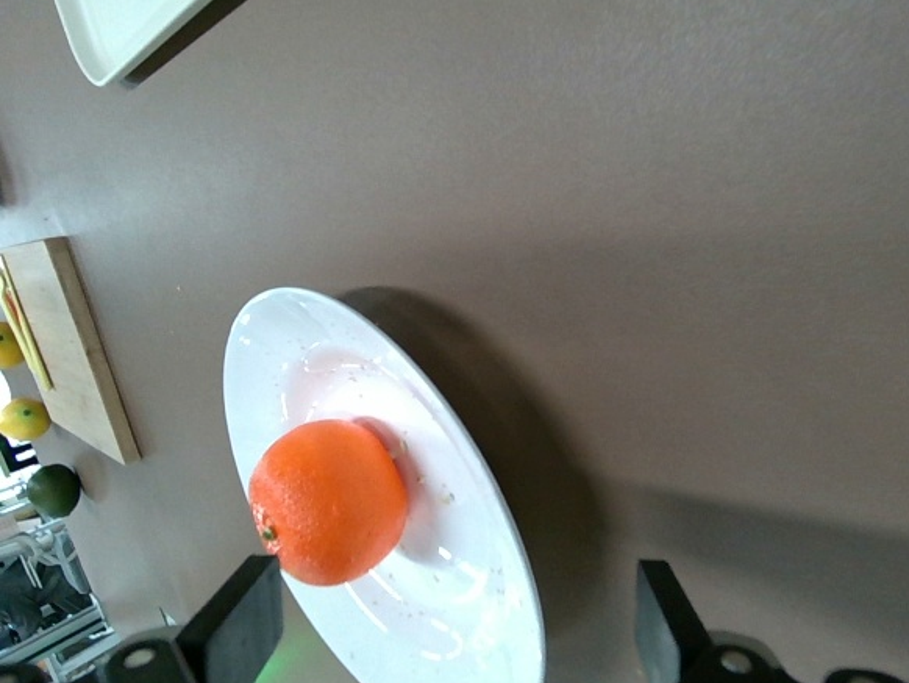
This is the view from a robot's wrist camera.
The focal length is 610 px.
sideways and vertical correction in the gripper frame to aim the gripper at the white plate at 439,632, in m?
Left: 0.020 m; down: 0.094 m
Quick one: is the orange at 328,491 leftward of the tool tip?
Yes
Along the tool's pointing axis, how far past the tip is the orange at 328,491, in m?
0.093 m
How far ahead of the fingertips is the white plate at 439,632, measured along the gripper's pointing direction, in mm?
125 mm
